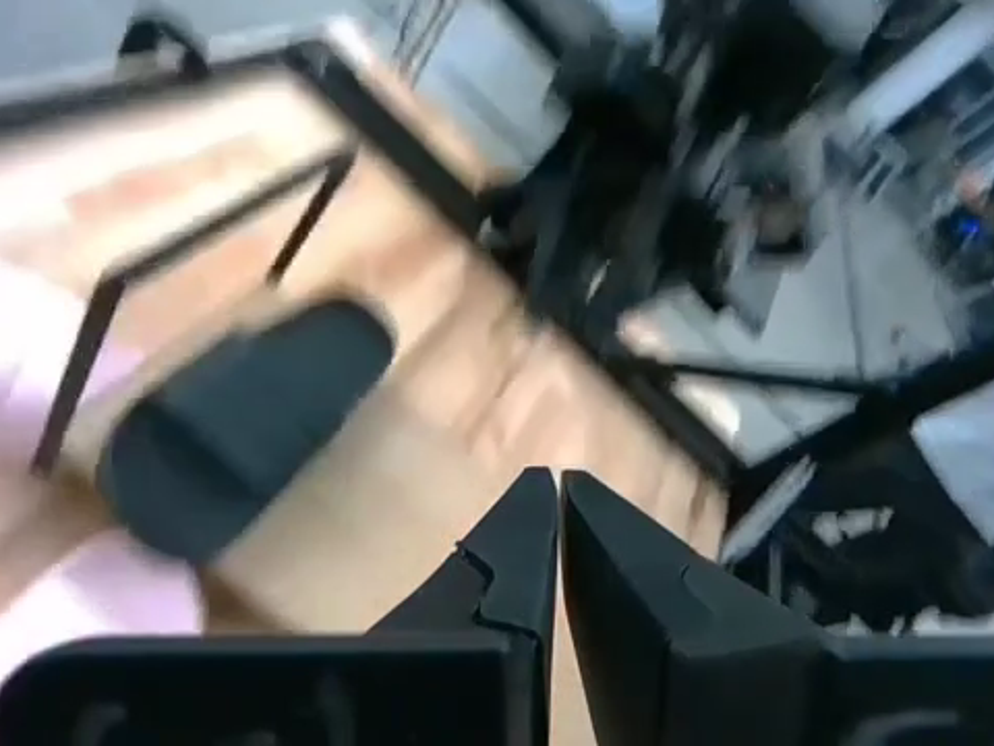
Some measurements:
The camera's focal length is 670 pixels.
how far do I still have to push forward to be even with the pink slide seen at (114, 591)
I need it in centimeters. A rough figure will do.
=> 19 cm
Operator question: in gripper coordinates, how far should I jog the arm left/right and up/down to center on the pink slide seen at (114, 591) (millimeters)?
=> Left 210 mm / down 168 mm
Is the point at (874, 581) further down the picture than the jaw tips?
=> Yes
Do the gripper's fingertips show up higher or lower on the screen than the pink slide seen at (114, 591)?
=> Higher
